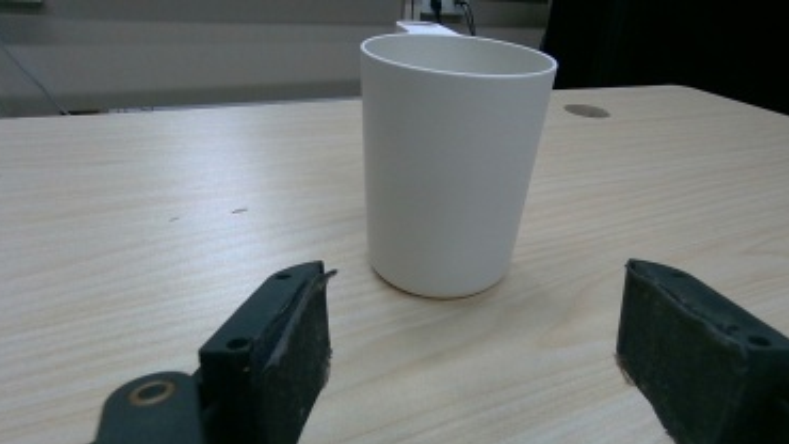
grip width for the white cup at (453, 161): 67 millimeters
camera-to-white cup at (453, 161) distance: 165 millimeters
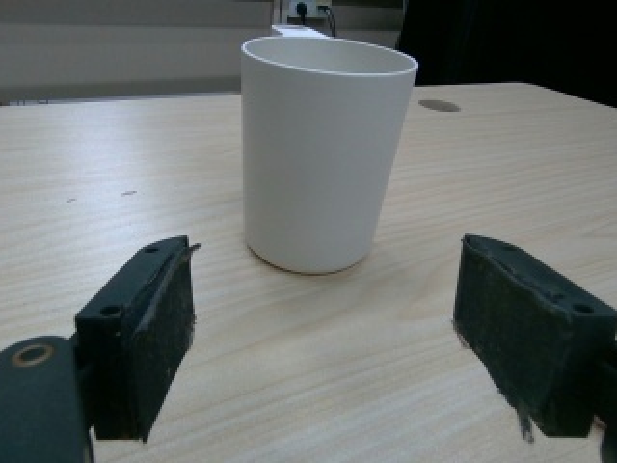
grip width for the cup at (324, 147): 69 millimeters
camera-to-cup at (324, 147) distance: 165 millimeters
